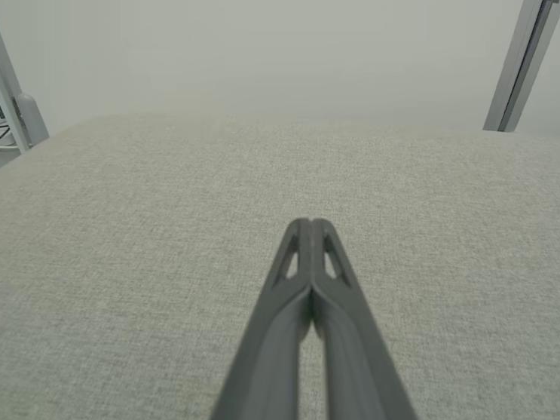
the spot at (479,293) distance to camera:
20 cm
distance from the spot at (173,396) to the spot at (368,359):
14 cm
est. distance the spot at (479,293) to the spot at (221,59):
66 cm
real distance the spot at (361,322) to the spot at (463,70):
70 cm
